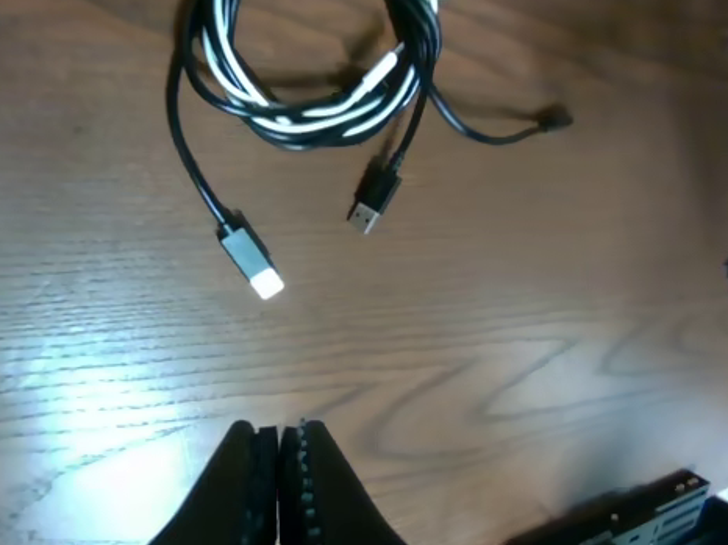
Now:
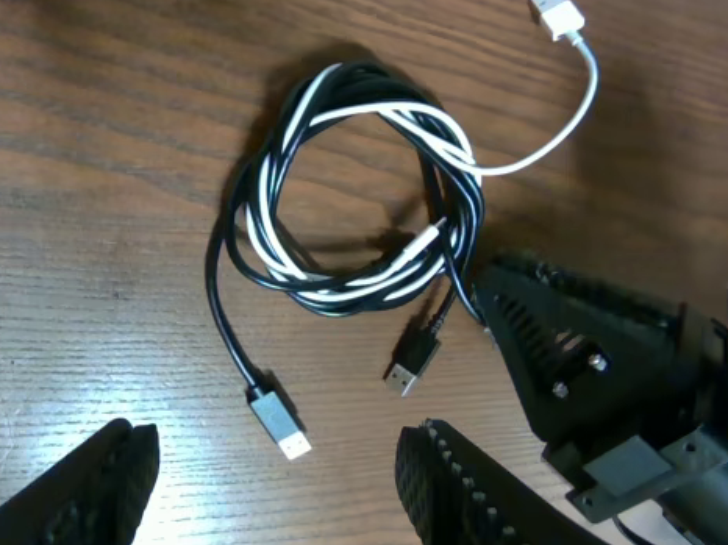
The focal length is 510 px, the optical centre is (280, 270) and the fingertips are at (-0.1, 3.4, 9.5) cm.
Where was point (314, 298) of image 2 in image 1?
[277, 129]
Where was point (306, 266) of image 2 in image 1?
[268, 96]
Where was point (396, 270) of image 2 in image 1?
[355, 102]
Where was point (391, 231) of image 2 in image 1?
[350, 67]
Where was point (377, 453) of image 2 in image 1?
[346, 295]
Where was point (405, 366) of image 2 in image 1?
[367, 203]
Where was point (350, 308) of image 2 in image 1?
[312, 141]
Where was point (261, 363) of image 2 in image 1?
[229, 203]
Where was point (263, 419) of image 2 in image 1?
[235, 257]
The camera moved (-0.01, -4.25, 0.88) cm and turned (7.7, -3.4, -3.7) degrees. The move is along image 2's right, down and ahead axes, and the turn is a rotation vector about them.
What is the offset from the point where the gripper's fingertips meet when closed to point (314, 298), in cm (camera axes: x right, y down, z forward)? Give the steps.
In image 1: (277, 129)
Lens distortion: small
Corrected for the turn = (277, 129) rotated by (-7.7, 3.4, 3.7) degrees = (314, 201)
Disparity in y = 201 − 298 = -97 px
Pixels from centre = 201 − 270 = -69 px
Depth = (focal length × move down − pixels from centre × move ahead) / disparity = (510 × (-4.25) − (-69) × 0.88) / (-97) = (-2167.5 − (-60.72)) / (-97) = -2106.78 / (-97) = 21.7 cm
Right of the camera = (x − centre x) × depth / focal length = (314 − 280) × 21.7 / 510 = 1.4 cm
Down from the camera = (y − centre y) × depth / focal length = (298 − 270) × 21.7 / 510 = 1.2 cm
Offset = (right, down, depth) − fingertips = (1.4, 1.2, 21.7) − (-0.1, 3.4, 9.5) = (1.5, -2.2, 12.2) cm
If I closed now, would that point be between the fingertips? no
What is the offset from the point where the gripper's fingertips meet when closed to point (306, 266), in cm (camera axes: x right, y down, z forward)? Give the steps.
In image 1: (268, 96)
Lens distortion: small
Corrected for the turn = (268, 96) rotated by (-7.7, 3.4, 3.7) degrees = (307, 170)
Disparity in y = 170 − 266 = -96 px
Pixels from centre = 170 − 270 = -100 px
Depth = (focal length × move down − pixels from centre × move ahead) / disparity = (510 × (-4.25) − (-100) × 0.88) / (-96) = (-2167.5 − (-88)) / (-96) = -2079.5 / (-96) = 21.7 cm
Right of the camera = (x − centre x) × depth / focal length = (306 − 280) × 21.7 / 510 = 1.1 cm
Down from the camera = (y − centre y) × depth / focal length = (266 − 270) × 21.7 / 510 = -0.2 cm
Offset = (right, down, depth) − fingertips = (1.1, -0.2, 21.7) − (-0.1, 3.4, 9.5) = (1.2, -3.6, 12.2) cm
If I closed now, would that point be between the fingertips? no
